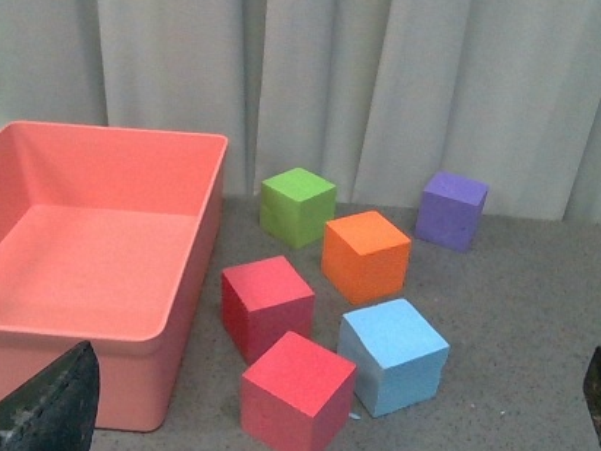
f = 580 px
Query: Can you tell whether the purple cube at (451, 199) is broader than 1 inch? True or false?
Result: True.
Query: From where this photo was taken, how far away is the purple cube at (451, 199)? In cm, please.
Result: 63.3 centimetres.
